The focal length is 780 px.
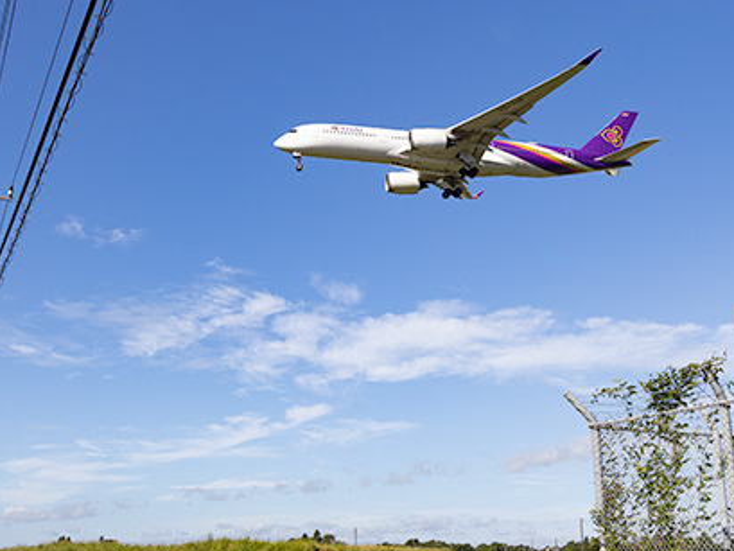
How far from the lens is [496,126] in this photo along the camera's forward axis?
1267cm

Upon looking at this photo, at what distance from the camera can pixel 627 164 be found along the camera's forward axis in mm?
17625

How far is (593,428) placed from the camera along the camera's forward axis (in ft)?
29.7

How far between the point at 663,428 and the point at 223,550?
47901mm

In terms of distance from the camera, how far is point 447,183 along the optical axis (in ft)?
46.6

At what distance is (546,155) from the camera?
16325 millimetres

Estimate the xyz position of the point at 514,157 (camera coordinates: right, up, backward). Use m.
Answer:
(2.78, 2.24, -15.51)

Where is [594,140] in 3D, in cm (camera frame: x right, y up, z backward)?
(533, 314, -1925)

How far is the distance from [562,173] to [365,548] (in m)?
40.5

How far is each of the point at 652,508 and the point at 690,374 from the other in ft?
4.85

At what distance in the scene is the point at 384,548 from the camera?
50985 millimetres

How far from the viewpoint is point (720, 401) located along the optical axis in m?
7.81

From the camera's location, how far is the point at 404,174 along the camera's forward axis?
14443 millimetres

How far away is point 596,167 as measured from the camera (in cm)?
1718

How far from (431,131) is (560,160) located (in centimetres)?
448

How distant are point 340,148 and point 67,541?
64113mm

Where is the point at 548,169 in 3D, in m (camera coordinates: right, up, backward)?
(3.69, 2.15, -16.68)
